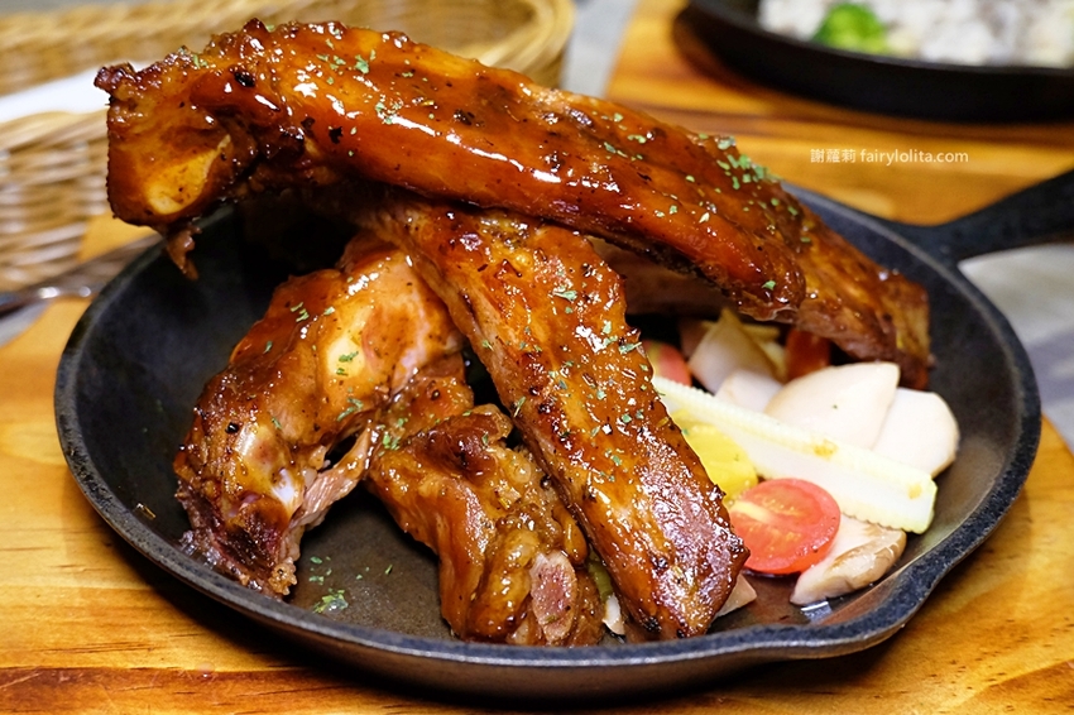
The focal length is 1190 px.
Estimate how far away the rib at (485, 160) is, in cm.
31.3
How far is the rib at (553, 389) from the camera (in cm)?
29.5
